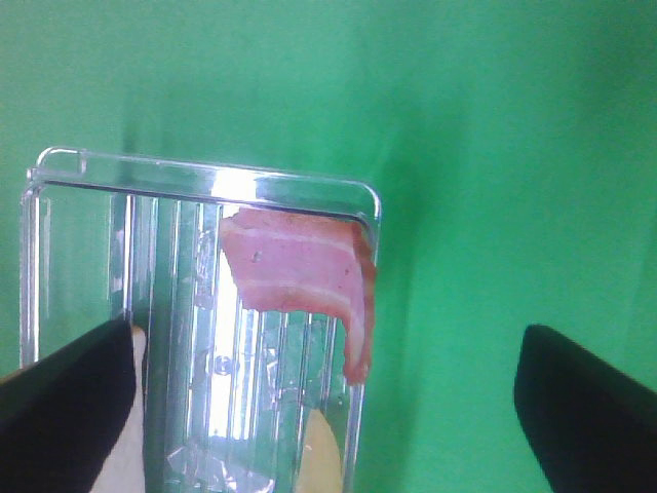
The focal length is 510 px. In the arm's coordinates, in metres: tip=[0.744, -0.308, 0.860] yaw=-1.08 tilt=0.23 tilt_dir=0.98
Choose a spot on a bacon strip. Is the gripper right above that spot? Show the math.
Bacon strip: at (293, 262)
Spot straight below the gripper: (347, 272)
Error right in the picture: about -0.023 m
Error up in the picture: about 0.001 m
Picture right, in the arm's axes = (cos(yaw), sin(yaw)) = (cos(-1.08), sin(-1.08)) = (0.471, -0.882)
Picture up, in the arm's axes = (-sin(yaw), cos(yaw)) = (0.882, 0.471)
Move = error right * picture right + error up * picture up = -0.023 * (0.471, -0.882) + 0.001 * (0.882, 0.471) = (-0.010, 0.021) m
New position = tip + move = (0.744, -0.308) + (-0.010, 0.021) = (0.734, -0.287) m
Length of the move = sqrt((-0.010)^2 + 0.021^2) = 0.023 m
Lined up (within 0.02 m)? 0.023 >= 0.02, so no
